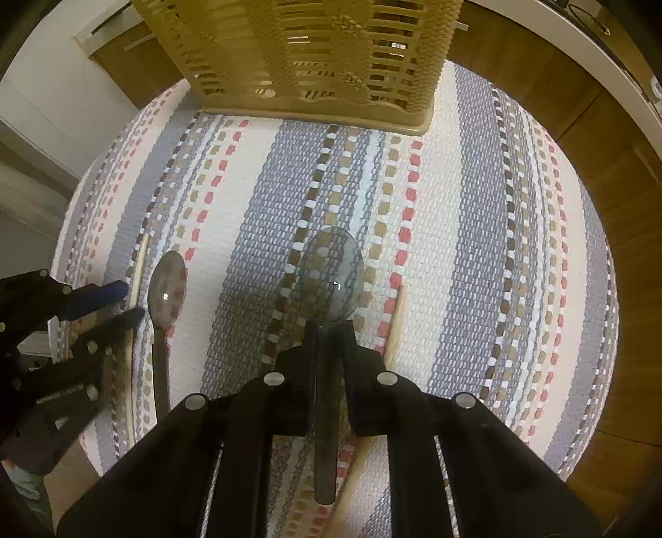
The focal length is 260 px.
distance camera the surface at (480, 178)
(in centimeters)

13.8

Where in the image can you see the slatted beige utensil caddy?

(306, 62)

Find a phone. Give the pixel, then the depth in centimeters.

Not in frame.

